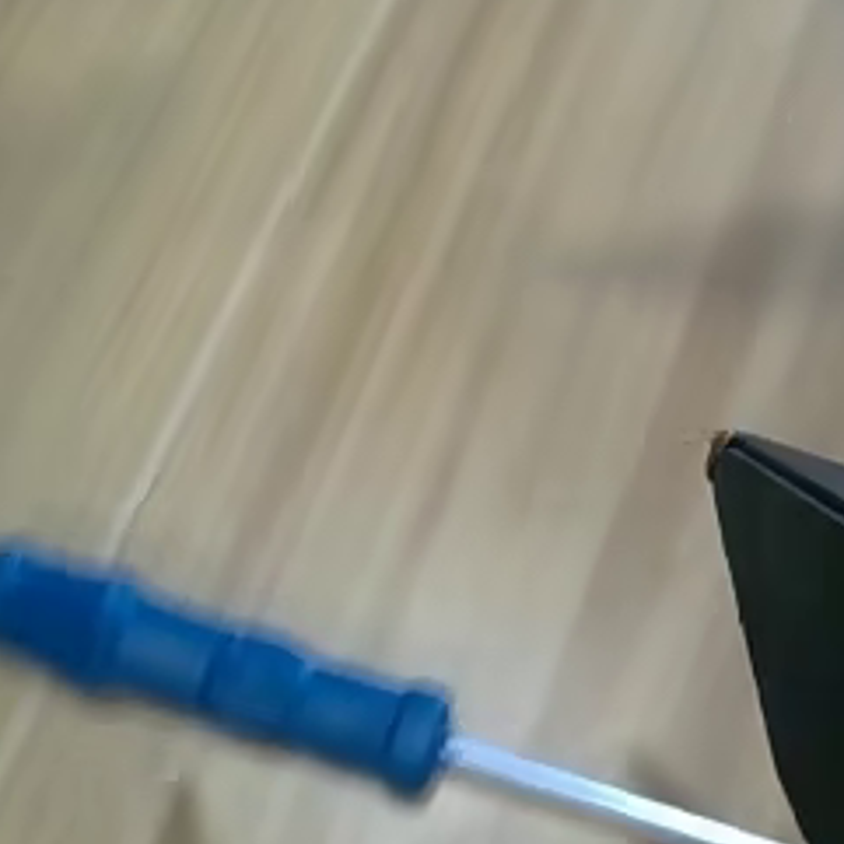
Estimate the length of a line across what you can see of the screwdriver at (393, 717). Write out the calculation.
True size ≈ 1.6 cm
Edges: (371, 777), (405, 685)
Apparent size = sqrt((405 - 371)^2 + (777 - 685)^2) = 98 px
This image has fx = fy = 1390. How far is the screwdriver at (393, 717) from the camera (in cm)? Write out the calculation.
Depth = focal length * true size / apparent size = 1390 * 1.6 / 98 = 22.7 cm
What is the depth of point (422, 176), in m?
0.274
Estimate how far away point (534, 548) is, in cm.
24.1
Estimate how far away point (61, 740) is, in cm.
23.7
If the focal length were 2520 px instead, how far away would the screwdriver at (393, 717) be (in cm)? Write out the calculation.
Depth = focal length * true size / apparent size = 2520 * 1.6 / 98 = 41.1 cm
